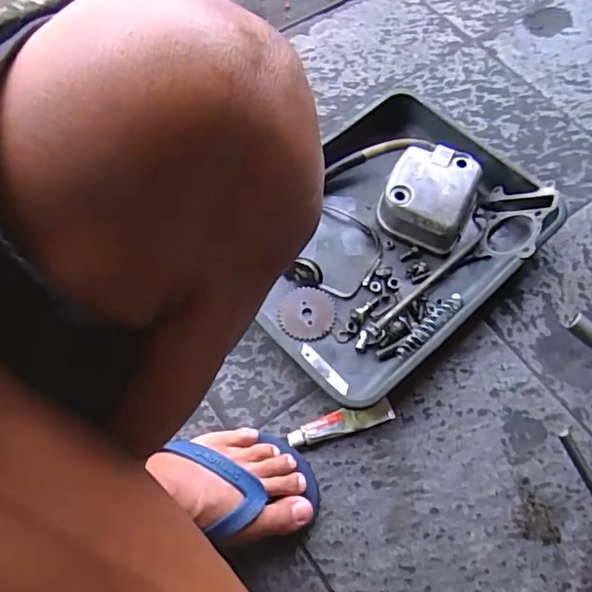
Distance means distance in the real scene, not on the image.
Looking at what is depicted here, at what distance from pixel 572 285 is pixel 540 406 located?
15.4 cm

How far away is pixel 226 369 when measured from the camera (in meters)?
0.587

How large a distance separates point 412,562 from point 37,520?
38.8 centimetres

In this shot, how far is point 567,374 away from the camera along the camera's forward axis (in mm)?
579

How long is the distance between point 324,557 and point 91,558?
333 mm

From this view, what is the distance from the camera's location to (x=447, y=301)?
1.974 feet

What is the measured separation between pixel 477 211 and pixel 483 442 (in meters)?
0.276

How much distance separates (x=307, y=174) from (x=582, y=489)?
476 millimetres

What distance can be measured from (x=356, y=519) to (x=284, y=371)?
0.538 ft

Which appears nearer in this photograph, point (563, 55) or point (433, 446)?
point (433, 446)

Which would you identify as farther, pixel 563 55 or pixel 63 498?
pixel 563 55

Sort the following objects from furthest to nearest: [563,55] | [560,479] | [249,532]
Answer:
1. [563,55]
2. [560,479]
3. [249,532]

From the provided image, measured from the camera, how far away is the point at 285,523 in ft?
1.606

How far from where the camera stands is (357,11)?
2.778 ft

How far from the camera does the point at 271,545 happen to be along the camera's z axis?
51.1 centimetres

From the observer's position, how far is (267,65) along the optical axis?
0.630ft

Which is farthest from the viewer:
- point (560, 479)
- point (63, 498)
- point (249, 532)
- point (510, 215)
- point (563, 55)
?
point (563, 55)

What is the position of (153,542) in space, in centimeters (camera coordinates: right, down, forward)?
(-6.3, 10.9, 24.2)

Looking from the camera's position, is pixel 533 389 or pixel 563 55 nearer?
pixel 533 389

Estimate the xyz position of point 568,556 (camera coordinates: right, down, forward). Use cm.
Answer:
(25.1, 24.0, 50.2)

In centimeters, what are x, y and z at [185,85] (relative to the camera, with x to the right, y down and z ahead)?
(-3.4, -6.5, 16.8)

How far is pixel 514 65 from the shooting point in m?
0.776

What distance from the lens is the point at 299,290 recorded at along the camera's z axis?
0.620 m
